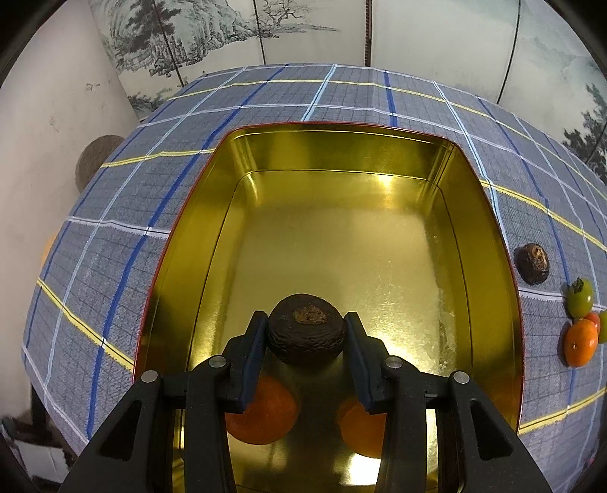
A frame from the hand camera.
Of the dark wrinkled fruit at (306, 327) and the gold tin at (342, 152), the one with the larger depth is the gold tin.
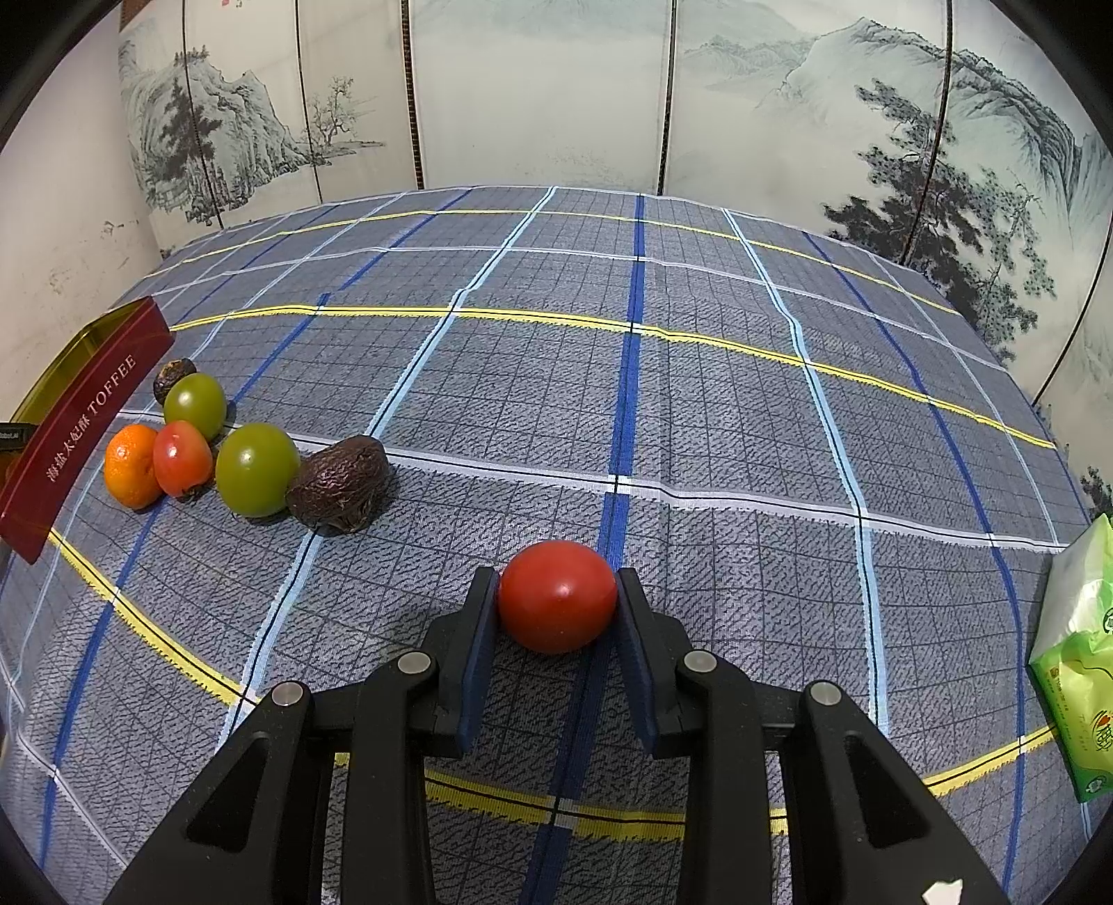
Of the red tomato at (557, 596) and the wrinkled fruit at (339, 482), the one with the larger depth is the wrinkled fruit.
